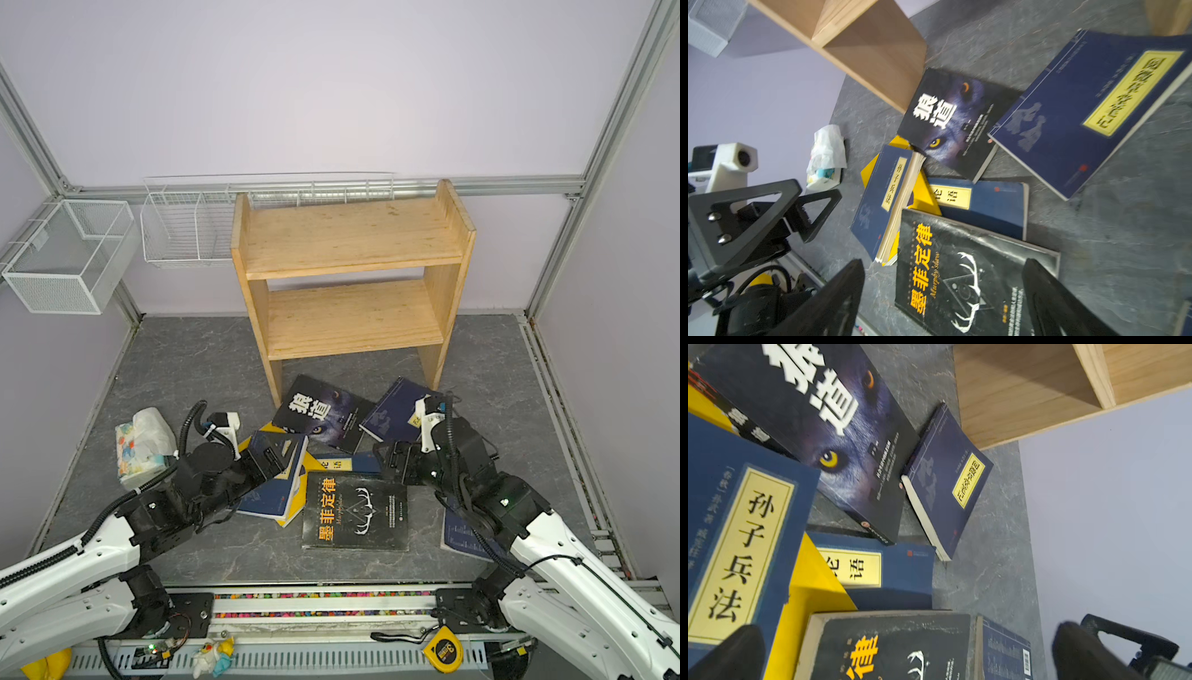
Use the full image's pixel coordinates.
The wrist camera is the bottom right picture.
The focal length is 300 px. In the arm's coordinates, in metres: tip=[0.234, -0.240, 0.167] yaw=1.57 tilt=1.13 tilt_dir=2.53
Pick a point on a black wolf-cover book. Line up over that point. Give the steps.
Black wolf-cover book: at (812, 396)
Where the gripper would land: (728, 626)
Gap right in the picture ≈ 0.038 m
Gap up in the picture ≈ 0.164 m
Picture right, in the arm's axes = (cos(yaw), sin(yaw)) = (cos(1.57), sin(1.57)) = (0.001, 1.000)
Picture up, in the arm's axes = (-sin(yaw), cos(yaw)) = (-1.000, 0.001)
Move = gap right * picture right + gap up * picture up = 0.038 * (0.001, 1.000) + 0.164 * (-1.000, 0.001) = (-0.164, 0.038) m
Target = tip + move = (0.234, -0.240) + (-0.164, 0.038) = (0.070, -0.202) m
Length of the move = sqrt((-0.164)^2 + 0.038^2) = 0.168 m
Lined up before moving (within 0.02 m)? 0.168 >= 0.02, so no
